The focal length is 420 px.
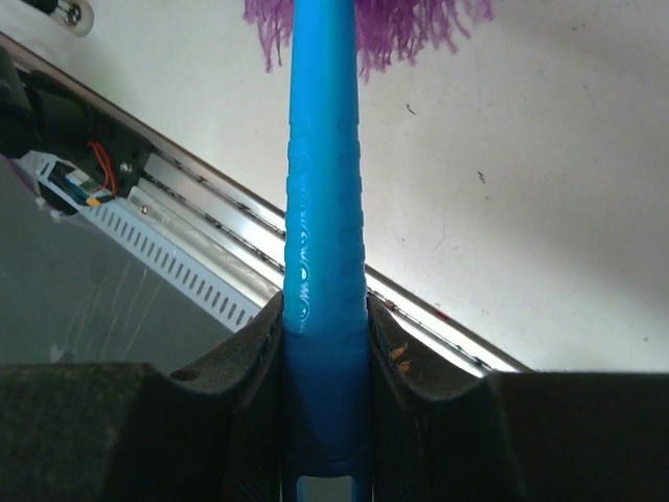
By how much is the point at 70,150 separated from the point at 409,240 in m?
0.37

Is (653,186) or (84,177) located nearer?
(653,186)

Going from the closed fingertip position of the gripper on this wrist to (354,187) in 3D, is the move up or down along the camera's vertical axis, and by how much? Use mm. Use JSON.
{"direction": "up", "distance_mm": 36}

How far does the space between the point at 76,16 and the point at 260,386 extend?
0.56m

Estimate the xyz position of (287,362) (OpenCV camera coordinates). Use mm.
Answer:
(-11, 27, 103)

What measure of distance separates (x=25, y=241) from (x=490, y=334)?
0.56m

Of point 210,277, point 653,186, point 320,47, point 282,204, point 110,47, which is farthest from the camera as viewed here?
point 110,47

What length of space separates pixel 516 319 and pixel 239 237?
26.5 centimetres

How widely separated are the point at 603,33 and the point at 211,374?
36.7 cm

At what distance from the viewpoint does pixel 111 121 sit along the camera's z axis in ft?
1.48

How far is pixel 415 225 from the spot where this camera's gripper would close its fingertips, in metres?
0.22

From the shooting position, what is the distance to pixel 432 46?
34.3 cm

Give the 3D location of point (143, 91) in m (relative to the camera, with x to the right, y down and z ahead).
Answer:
(-0.206, -0.178, 0.446)

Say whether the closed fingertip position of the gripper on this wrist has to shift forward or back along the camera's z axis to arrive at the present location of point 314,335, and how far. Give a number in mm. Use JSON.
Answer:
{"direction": "back", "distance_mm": 47}

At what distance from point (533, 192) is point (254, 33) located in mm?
295

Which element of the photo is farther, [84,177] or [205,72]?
[84,177]

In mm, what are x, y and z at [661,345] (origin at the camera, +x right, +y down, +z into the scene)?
(241, 66, 301)

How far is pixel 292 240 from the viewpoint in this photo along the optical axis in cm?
11.0

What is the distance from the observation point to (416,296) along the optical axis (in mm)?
359

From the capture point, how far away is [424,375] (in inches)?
3.05

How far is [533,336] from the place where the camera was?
1.081ft

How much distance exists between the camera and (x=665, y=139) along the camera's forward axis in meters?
0.29

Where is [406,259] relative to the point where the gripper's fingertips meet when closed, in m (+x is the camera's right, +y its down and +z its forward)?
(0.065, -0.014, 0.211)

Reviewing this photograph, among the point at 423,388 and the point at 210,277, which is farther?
the point at 210,277

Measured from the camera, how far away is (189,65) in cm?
42.4

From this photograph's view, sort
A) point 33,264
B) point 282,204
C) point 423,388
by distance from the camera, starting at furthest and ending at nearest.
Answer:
1. point 33,264
2. point 282,204
3. point 423,388

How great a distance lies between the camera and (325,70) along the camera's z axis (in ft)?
0.37
